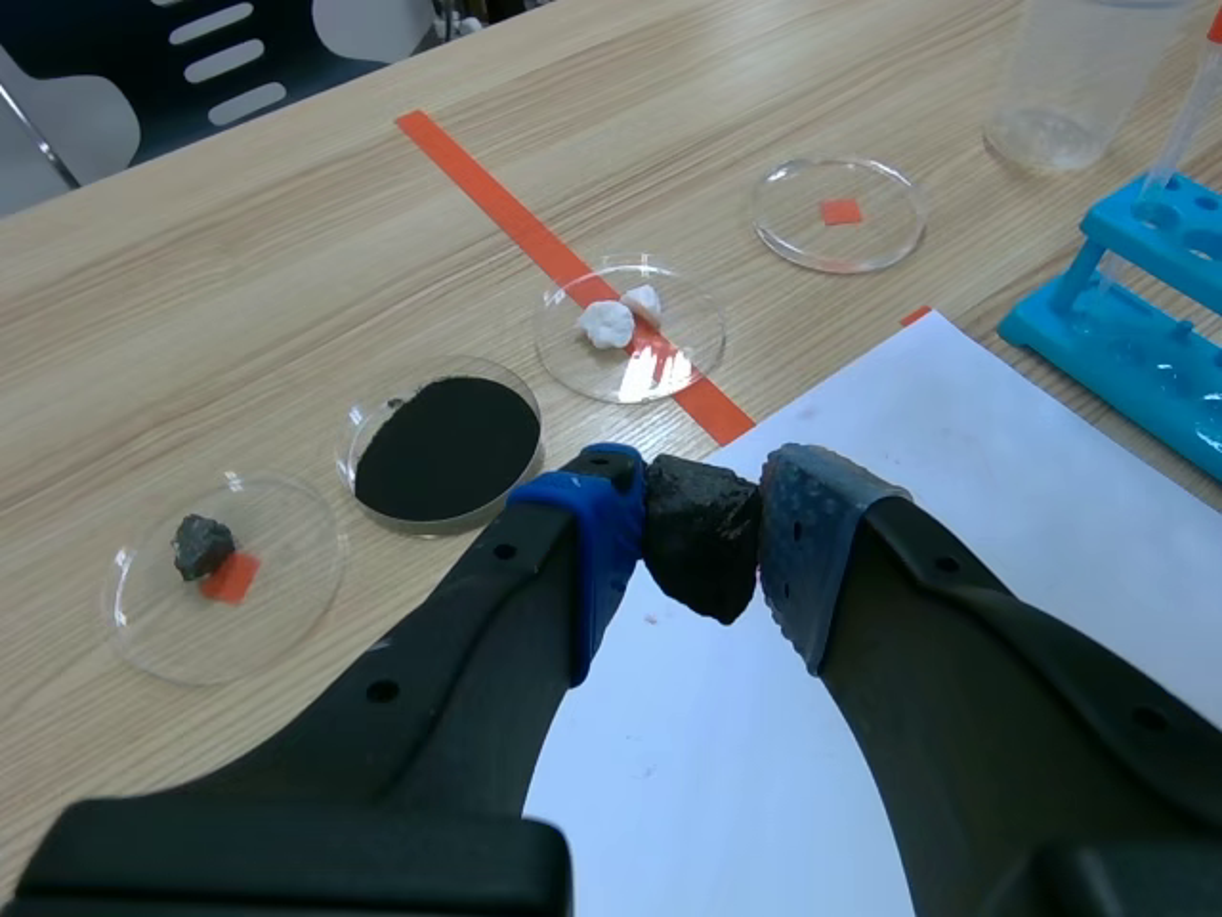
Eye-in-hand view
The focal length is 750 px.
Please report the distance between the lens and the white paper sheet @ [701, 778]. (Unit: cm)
I'd say 25.3 cm.
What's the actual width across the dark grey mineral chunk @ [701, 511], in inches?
0.8 in wide.
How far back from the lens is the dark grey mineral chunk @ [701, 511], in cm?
Close to 13.9 cm.
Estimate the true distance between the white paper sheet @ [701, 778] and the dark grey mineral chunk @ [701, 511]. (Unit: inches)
I'd say 5.9 in.
